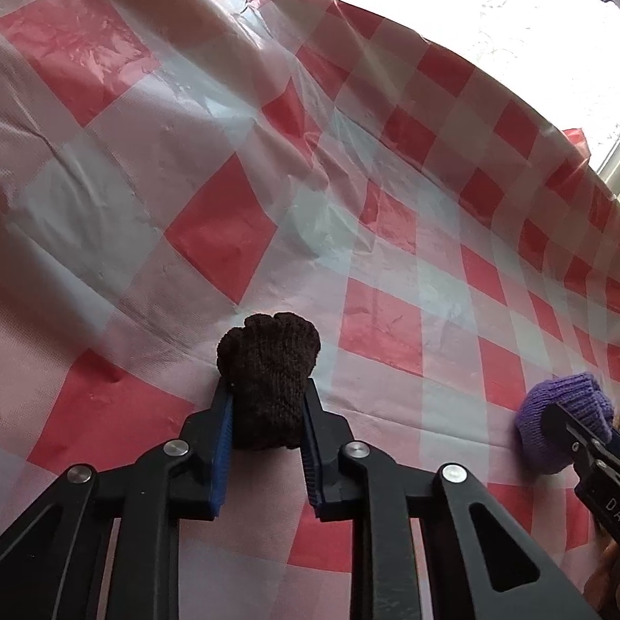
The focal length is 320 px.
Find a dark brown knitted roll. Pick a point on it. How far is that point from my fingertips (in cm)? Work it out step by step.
Where the fingertips would meet: at (262, 387), depth ≈ 13.1 cm
Dark brown knitted roll: at (266, 376), depth ≈ 10.9 cm
Ahead = object depth - fingertip depth = 10.9 - 13.1 = -2.2 cm
Right of the fingertips ≈ 0.1 cm
Down from the fingertips ≈ -1.0 cm
Distance = √(ahead² + right² + down²) = √((-2.2)² + 0.1² + (-1.0)²) = 2.4 cm
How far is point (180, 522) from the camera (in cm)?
10.0
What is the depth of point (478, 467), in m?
0.138
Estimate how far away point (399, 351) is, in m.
0.175
